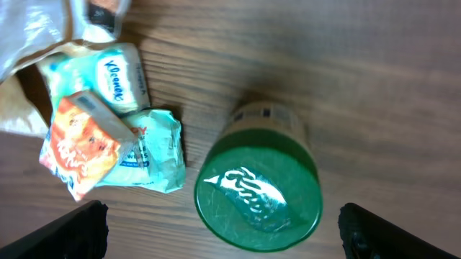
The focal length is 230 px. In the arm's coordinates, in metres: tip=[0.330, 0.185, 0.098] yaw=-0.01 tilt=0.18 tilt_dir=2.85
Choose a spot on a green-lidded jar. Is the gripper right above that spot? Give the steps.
Green-lidded jar: at (258, 193)
Spot straight below the gripper: (233, 190)
Offset right in the picture: about 0.012 m
Offset up in the picture: about 0.000 m
Picture right, in the arm's axes = (cos(yaw), sin(yaw)) = (cos(-0.01), sin(-0.01)) = (1.000, -0.010)
Picture up, in the arm's axes = (-sin(yaw), cos(yaw)) = (0.010, 1.000)
Move = offset right * picture right + offset up * picture up = 0.012 * (1.000, -0.010) + 0.000 * (0.010, 1.000) = (0.012, 0.000) m
New position = tip + move = (0.330, 0.185) + (0.012, 0.000) = (0.342, 0.185) m
Length of the move = sqrt(0.012^2 + 0.000^2) = 0.012 m
Lined up (within 0.02 m)? 0.012 < 0.02, so yes
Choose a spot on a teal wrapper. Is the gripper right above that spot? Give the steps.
Teal wrapper: at (153, 123)
Spot straight below the gripper: (233, 190)
Offset right in the picture: about -0.074 m
Offset up in the picture: about 0.003 m
Picture right, in the arm's axes = (cos(yaw), sin(yaw)) = (cos(-0.01), sin(-0.01)) = (1.000, -0.010)
Picture up, in the arm's axes = (-sin(yaw), cos(yaw)) = (0.010, 1.000)
Move = offset right * picture right + offset up * picture up = -0.074 * (1.000, -0.010) + 0.003 * (0.010, 1.000) = (-0.074, 0.004) m
New position = tip + move = (0.330, 0.185) + (-0.074, 0.004) = (0.256, 0.189) m
Length of the move = sqrt((-0.074)^2 + 0.004^2) = 0.074 m
Lined up (within 0.02 m)? 0.074 >= 0.02, so no
